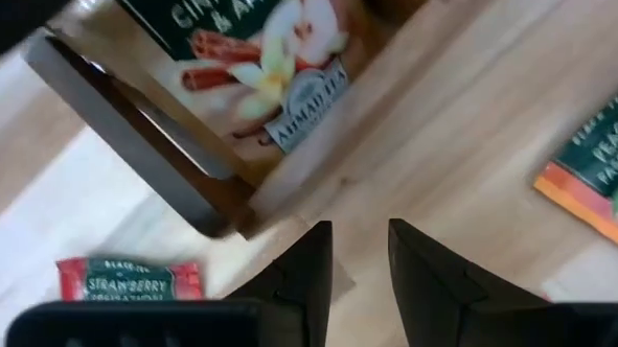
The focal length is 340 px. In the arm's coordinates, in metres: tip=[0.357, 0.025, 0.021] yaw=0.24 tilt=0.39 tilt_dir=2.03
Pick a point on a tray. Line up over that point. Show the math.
Tray: at (153, 143)
Spot straight below the gripper: (362, 227)
Gap right in the image ≈ -0.050 m
Gap up in the image ≈ 0.027 m
Image right, in the arm's axes = (cos(yaw), sin(yaw)) = (cos(0.24), sin(0.24)) = (0.971, 0.238)
Image up, in the arm's axes = (-sin(yaw), cos(yaw)) = (-0.238, 0.971)
Move = gap right × image right + gap up × image up = -0.050 × (0.971, 0.238) + 0.027 × (-0.238, 0.971) = (-0.055, 0.014) m
Target = tip + move = (0.357, 0.025) + (-0.055, 0.014) = (0.302, 0.039) m
Distance to move = √((-0.055)² + 0.014²) = 0.057 m
Lined up already (within 0.02 m)? 0.057 ≥ 0.02, so no
